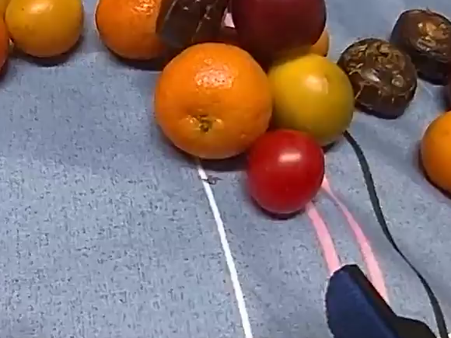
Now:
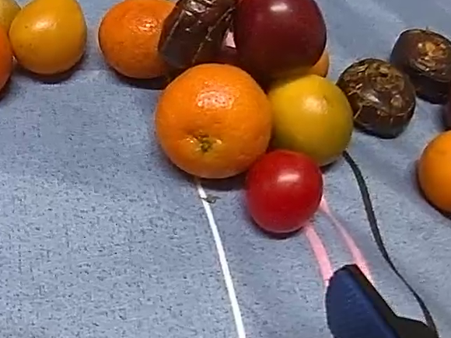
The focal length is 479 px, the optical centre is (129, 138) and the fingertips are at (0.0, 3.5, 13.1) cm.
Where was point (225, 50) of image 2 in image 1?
[224, 30]
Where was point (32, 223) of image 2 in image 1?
[30, 207]
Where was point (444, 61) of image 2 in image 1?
[445, 41]
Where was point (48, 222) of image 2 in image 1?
[46, 206]
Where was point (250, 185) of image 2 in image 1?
[251, 165]
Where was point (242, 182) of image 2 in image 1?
[243, 162]
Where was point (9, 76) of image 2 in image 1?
[6, 59]
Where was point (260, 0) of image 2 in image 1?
out of view
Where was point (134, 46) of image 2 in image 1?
[131, 27]
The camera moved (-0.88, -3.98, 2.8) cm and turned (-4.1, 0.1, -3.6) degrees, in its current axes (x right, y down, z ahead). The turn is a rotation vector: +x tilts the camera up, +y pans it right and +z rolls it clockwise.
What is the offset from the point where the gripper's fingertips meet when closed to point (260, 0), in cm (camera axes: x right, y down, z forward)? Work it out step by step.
In image 1: out of view, so can't triangulate
Estimated depth: about 17.7 cm
Right of the camera: about 5.1 cm
Down from the camera: about -5.4 cm
Offset = (right, down, depth) - fingertips = (5.1, -5.4, 17.7) - (0.0, 3.5, 13.1) = (5.1, -8.9, 4.6) cm
Between the fingers? no
